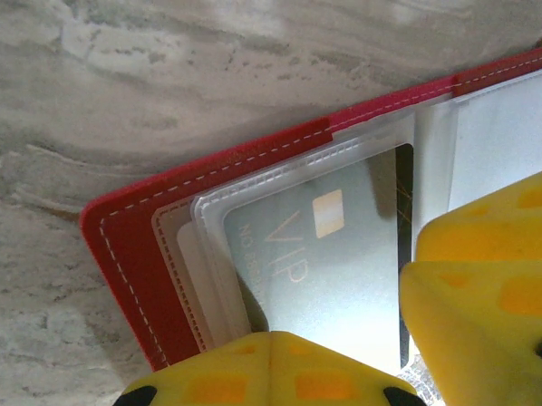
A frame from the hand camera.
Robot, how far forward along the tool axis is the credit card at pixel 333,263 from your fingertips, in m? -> 0.012 metres or so.
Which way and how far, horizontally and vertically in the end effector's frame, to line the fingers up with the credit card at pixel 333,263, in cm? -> The gripper should go 1.7 centimetres to the right and 2.0 centimetres up.
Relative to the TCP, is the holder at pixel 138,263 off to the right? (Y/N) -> N
